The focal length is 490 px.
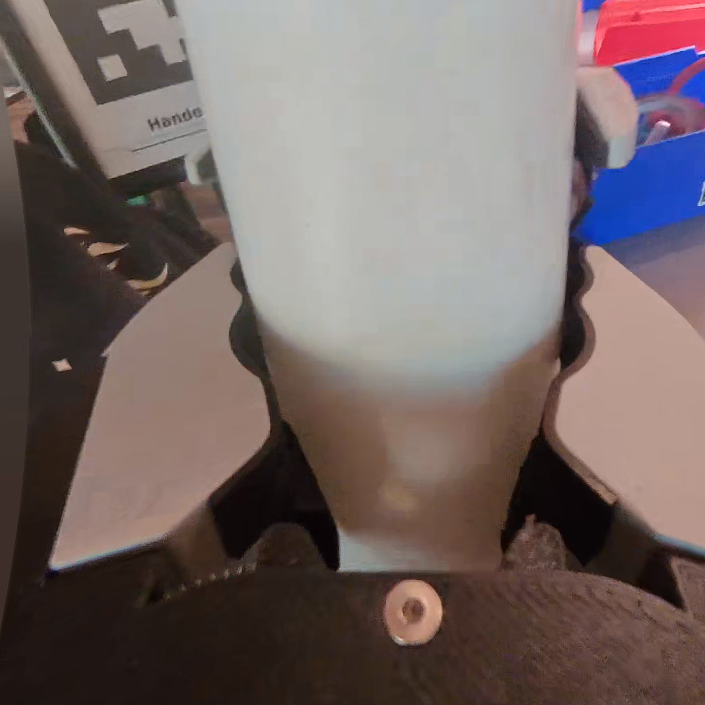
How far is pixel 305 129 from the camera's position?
6.9cm

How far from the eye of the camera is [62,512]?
0.072 meters

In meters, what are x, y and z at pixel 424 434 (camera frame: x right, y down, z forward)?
(0.015, 0.015, 0.098)

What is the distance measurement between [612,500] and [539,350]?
3.8 centimetres

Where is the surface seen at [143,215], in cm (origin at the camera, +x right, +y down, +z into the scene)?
(-14.4, -9.9, 35.3)

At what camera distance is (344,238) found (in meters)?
0.078

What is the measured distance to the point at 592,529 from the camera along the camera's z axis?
69mm

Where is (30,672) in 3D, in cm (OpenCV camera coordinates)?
(-3.1, 3.1, 5.9)

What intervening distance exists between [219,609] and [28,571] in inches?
1.00

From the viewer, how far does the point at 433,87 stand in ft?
0.208

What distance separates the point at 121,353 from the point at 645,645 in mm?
87

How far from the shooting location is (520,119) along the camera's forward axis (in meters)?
0.069

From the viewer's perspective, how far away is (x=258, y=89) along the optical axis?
0.069 meters

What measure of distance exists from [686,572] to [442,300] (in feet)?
0.160

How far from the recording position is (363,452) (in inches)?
4.06

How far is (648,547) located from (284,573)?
0.044 meters

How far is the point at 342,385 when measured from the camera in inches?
3.75
